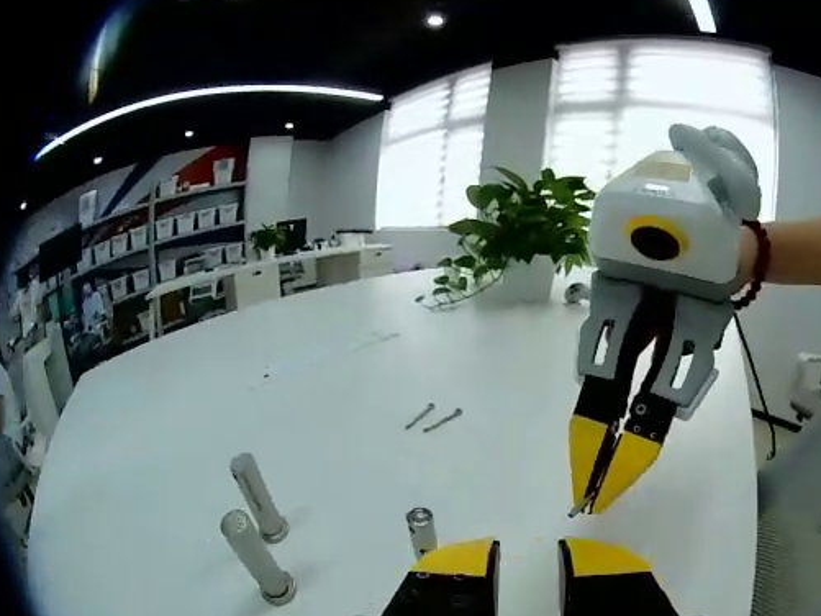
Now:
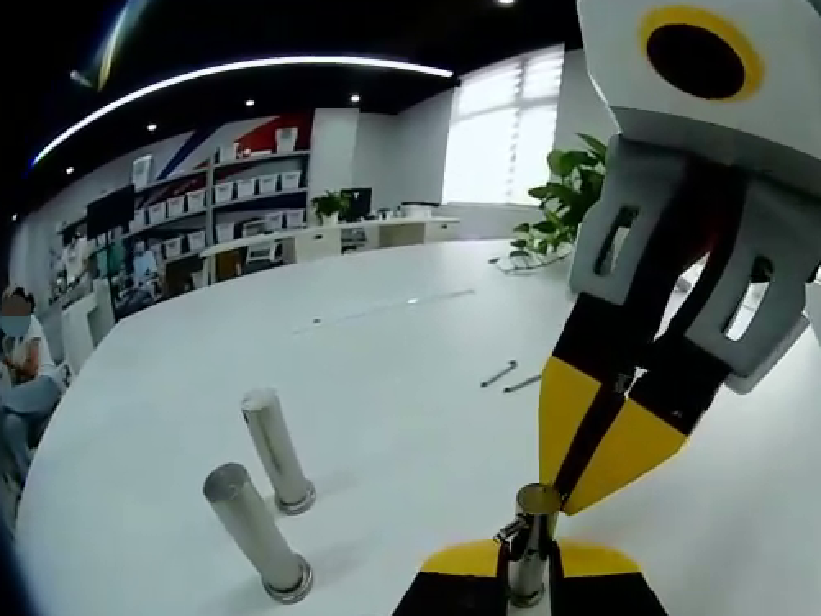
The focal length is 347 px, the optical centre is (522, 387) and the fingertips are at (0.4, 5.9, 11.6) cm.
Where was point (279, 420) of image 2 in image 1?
[257, 475]
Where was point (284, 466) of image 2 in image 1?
[264, 507]
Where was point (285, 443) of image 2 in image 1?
[263, 491]
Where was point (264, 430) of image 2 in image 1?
[248, 483]
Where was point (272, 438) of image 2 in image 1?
[254, 488]
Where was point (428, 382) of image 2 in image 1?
[366, 428]
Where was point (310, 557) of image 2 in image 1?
[292, 572]
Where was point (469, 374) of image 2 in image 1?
[398, 417]
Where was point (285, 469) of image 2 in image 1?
[265, 510]
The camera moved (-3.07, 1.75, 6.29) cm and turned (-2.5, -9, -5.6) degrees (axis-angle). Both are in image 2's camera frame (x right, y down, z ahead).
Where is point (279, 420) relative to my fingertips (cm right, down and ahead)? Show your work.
Match in image 1: (257, 475)
Lens distortion: too large to triangulate
Estimated depth ≈ 13.0 cm
Right of the camera ≈ -11.1 cm
Down from the camera ≈ 1.5 cm
From the fingertips = (right, down, depth) - fingertips = (-11.1, 1.5, 13.0) - (0.4, 5.9, 11.6) = (-11.5, -4.4, 1.4) cm
Between the fingers? no
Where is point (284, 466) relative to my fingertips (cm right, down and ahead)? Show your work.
Match in image 1: (264, 507)
Lens distortion: too large to triangulate
Estimated depth ≈ 13.6 cm
Right of the camera ≈ -11.5 cm
Down from the camera ≈ 3.8 cm
From the fingertips = (right, down, depth) - fingertips = (-11.5, 3.8, 13.6) - (0.4, 5.9, 11.6) = (-11.9, -2.1, 2.0) cm
Between the fingers? no
